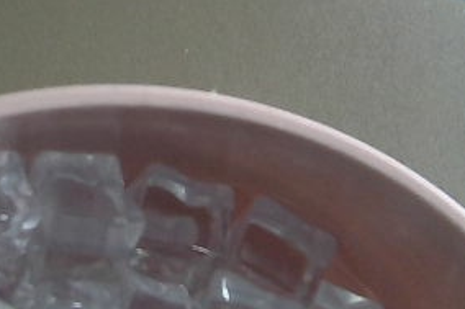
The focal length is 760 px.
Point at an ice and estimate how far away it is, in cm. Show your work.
Pixel: (187, 211)
Edges: (156, 276), (189, 178)
Size in pixels = √((189 - 156)² + (276 - 178)²) = 103 px
Physical size ≈ 2.4 cm
Distance from the camera = focal length · physical size / size in pixels = 760 · 2.4 / 103 = 17.7 cm
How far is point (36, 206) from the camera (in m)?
0.170
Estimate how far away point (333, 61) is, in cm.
23.3
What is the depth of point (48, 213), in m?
0.171
